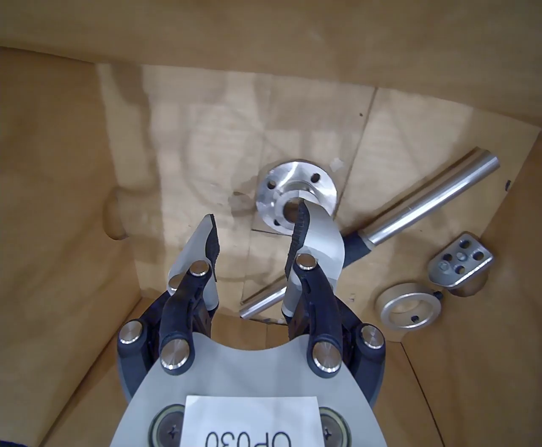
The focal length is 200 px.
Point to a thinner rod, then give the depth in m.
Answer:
(260,304), 0.198 m

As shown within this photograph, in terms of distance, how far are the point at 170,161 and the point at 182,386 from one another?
0.444 feet

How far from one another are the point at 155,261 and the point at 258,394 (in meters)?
0.170

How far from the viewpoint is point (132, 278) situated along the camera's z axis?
206mm

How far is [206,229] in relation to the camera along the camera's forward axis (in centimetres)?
10.7

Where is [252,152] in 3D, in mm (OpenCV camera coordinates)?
(-5, -45, 140)

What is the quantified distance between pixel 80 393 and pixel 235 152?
0.222m

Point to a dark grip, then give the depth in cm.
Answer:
[357,249], 15.2 cm

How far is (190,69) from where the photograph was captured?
12.3 cm

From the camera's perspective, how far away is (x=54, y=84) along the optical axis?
0.111 meters

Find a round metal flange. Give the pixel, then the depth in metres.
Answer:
[292, 171], 0.142 metres

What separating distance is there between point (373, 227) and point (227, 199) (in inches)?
4.50

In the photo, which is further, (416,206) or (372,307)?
(372,307)

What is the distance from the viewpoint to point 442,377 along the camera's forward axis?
151mm

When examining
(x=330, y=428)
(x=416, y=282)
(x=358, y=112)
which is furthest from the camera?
(x=416, y=282)

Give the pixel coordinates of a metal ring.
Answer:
[385,313]

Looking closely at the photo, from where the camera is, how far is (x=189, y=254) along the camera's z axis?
93mm

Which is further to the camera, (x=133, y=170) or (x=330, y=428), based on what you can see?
(x=133, y=170)

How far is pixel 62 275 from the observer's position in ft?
0.447

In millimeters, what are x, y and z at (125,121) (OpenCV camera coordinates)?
(-95, -69, 143)

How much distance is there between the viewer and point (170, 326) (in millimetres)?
68
